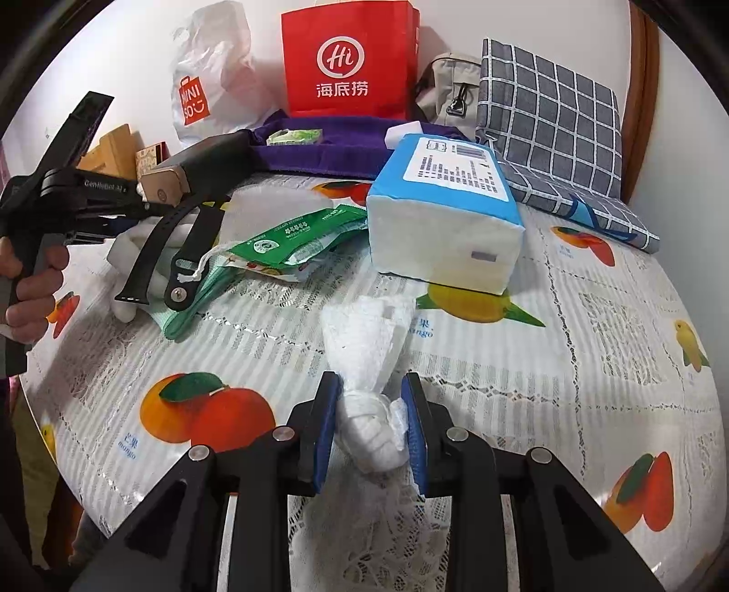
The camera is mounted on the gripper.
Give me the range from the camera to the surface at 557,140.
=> 0.296m or so.
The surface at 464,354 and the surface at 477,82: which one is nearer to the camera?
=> The surface at 464,354, it seems.
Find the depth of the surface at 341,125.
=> Approximately 0.414m.
